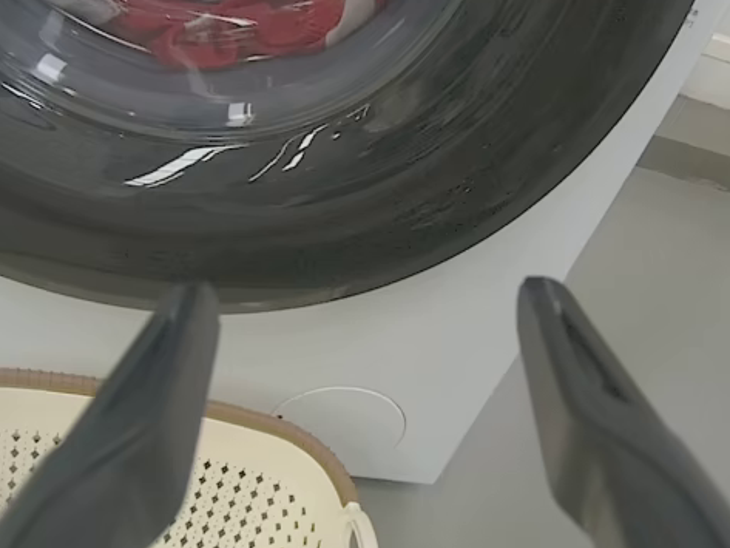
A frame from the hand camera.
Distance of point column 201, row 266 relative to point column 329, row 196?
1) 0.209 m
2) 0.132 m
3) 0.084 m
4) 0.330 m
3)
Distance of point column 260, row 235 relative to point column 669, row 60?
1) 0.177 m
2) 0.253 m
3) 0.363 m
2)
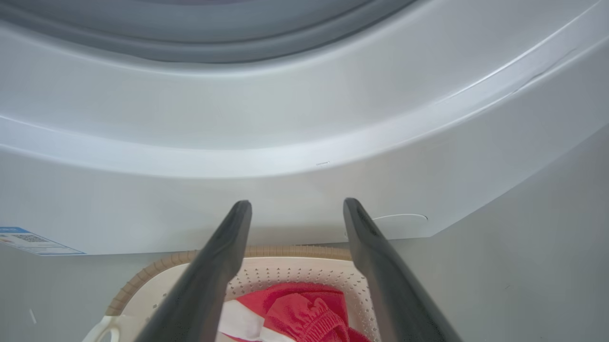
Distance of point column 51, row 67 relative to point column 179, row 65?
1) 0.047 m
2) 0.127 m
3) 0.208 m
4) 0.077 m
4)
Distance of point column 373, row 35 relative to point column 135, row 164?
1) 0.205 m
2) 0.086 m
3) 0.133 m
1)
